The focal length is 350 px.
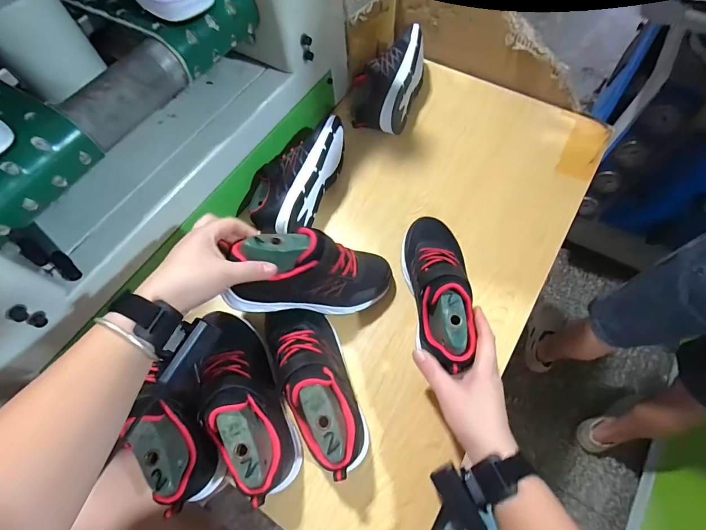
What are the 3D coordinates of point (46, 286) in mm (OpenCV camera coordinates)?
(-334, 24, 382)

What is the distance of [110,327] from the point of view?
297 millimetres

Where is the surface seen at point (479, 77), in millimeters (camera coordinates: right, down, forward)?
(262, -388, 723)

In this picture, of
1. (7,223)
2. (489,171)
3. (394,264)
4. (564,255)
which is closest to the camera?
(7,223)

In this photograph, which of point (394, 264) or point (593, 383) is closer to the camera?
point (394, 264)

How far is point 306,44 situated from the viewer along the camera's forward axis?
0.53 metres

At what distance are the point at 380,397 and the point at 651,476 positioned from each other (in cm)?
103.7

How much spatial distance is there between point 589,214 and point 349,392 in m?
1.07

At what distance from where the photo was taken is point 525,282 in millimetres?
511

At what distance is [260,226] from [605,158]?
3.105ft

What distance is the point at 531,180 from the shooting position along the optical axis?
59.2 centimetres

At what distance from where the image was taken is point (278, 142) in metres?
0.59

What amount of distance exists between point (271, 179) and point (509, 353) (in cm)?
42.8

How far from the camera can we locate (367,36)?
2.269 ft

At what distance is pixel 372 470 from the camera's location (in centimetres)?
42.6

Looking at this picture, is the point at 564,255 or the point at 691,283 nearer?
the point at 691,283

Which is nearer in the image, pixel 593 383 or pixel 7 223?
pixel 7 223

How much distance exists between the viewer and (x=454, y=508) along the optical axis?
433 millimetres

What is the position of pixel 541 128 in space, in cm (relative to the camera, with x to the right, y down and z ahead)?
(34.4, -24.9, 63.7)

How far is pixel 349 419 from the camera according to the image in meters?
0.39

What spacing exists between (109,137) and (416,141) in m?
0.47

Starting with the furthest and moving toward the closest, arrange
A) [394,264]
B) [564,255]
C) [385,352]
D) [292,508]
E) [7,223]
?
[564,255], [394,264], [385,352], [292,508], [7,223]

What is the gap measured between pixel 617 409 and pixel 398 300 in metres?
1.13
